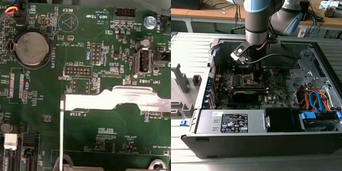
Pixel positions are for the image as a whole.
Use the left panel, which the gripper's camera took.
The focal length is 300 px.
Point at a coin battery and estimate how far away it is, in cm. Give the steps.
Pixel: (31, 49)
Opposite edges: (23, 32), (40, 67)
Apparent size = √((40 − 23)² + (67 − 32)²) = 39 px
True size ≈ 2.3 cm
Distance = focal length × true size / apparent size = 300 × 2.3 / 39 = 17.7 cm
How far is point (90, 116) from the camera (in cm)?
18.0
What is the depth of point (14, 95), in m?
0.181
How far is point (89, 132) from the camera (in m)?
0.180
